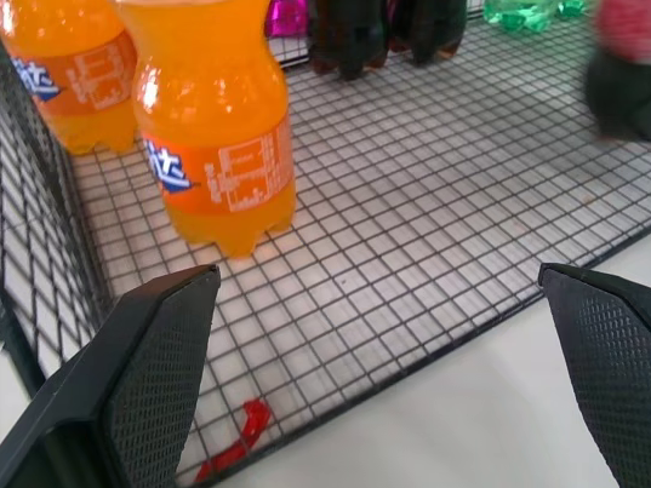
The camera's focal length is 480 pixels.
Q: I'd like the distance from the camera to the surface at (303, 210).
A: ~254 mm.
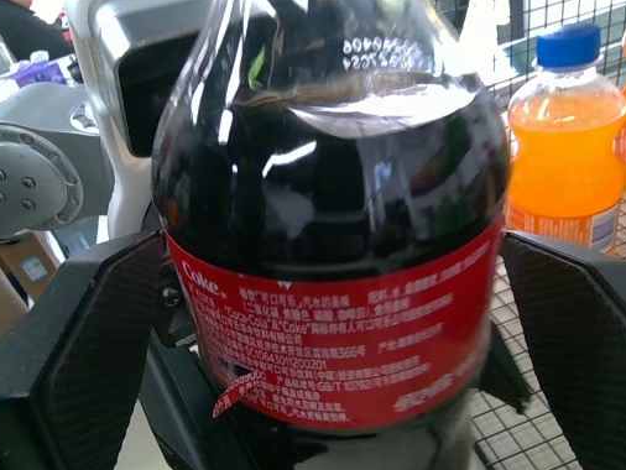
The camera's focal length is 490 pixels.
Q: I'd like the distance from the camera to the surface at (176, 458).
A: ~95 mm.
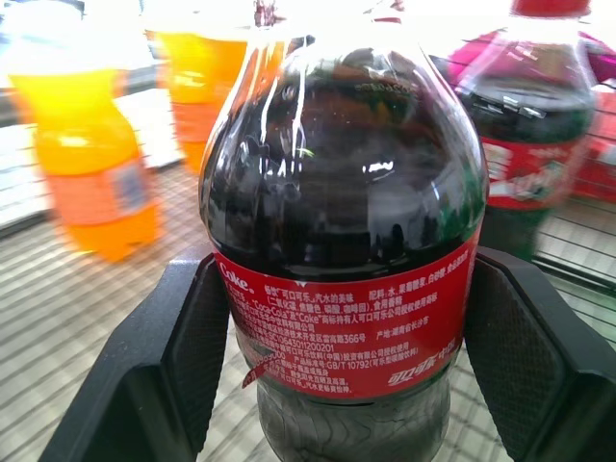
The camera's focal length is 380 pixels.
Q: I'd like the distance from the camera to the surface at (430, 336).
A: ~70 mm.
